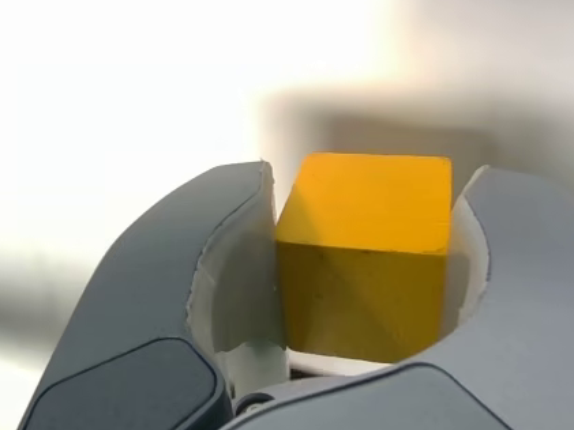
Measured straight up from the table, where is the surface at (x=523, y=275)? 10.8 centimetres
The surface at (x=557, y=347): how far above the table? 12.1 centimetres
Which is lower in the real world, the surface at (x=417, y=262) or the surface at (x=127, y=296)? the surface at (x=417, y=262)
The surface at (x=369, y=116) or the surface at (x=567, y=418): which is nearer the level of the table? the surface at (x=369, y=116)
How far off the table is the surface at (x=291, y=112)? 0.0 centimetres
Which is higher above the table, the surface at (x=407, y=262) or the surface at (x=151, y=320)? the surface at (x=151, y=320)
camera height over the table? 16.7 centimetres
